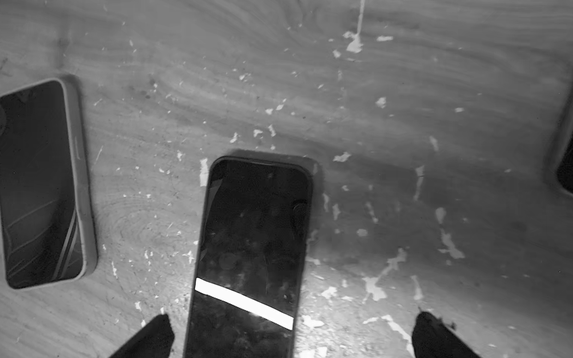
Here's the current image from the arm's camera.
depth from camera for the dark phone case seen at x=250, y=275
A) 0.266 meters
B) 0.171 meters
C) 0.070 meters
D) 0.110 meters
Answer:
B
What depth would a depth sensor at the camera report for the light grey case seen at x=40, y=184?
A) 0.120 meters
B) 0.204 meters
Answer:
B
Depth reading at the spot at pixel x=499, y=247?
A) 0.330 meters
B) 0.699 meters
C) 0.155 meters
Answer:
C
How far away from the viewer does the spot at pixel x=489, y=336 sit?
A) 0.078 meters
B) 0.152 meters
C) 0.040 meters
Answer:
B
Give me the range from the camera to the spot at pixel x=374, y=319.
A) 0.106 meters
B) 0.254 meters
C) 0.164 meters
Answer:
C
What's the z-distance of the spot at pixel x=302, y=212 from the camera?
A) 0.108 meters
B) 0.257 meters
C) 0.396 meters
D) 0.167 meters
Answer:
D
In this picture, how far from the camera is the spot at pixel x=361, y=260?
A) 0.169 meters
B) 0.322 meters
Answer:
A
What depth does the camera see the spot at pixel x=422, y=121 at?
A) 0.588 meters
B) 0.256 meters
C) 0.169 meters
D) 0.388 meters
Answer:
C
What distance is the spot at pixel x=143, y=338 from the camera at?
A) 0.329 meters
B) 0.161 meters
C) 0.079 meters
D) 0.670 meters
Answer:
C
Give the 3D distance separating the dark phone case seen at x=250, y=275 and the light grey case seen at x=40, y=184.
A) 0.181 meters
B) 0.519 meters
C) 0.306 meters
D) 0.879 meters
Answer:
A
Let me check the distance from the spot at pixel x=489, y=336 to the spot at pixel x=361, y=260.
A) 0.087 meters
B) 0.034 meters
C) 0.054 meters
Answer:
A
